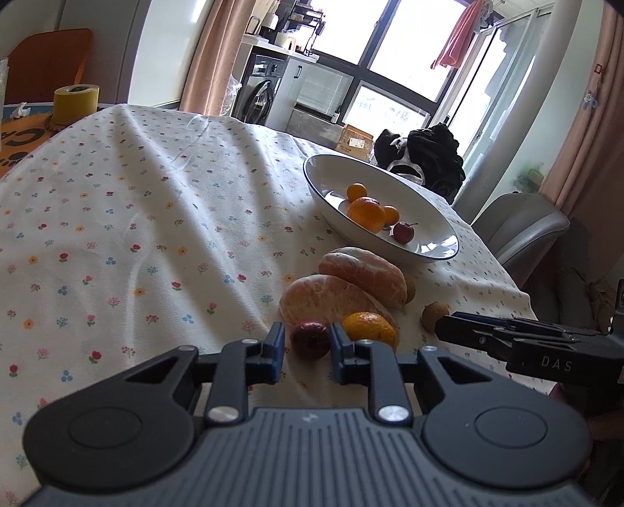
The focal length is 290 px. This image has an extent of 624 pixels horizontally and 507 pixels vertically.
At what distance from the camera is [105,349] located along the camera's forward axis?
124mm

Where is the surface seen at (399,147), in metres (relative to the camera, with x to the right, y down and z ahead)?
(0.406, -0.502, 1.176)

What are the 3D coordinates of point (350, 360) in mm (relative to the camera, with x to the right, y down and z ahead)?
(15, 36, 99)

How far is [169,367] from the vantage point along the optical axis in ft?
0.267

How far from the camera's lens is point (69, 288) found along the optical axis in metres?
0.135

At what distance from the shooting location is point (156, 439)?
0.046 m

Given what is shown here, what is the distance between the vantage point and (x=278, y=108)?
7.125 feet

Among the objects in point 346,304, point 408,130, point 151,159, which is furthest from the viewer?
point 408,130

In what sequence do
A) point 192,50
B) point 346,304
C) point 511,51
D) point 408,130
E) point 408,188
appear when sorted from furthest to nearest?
1. point 408,130
2. point 511,51
3. point 192,50
4. point 408,188
5. point 346,304

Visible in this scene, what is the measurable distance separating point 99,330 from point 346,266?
6.76 inches

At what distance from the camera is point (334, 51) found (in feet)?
7.443

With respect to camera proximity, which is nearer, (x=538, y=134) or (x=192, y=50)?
(x=192, y=50)

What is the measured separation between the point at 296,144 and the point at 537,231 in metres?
0.892

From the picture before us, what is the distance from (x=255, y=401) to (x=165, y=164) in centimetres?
23.9

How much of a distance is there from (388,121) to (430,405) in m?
2.972

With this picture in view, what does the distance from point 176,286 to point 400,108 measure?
9.507 feet

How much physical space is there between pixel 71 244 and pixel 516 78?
1821 mm

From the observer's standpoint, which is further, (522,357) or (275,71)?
(275,71)

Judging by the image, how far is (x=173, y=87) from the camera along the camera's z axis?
885mm

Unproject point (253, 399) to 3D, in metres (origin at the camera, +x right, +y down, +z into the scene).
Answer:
(-0.029, 0.074, 0.140)

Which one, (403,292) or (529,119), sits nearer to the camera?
(403,292)

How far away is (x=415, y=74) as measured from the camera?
2171 mm

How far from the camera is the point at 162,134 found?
1.103 ft
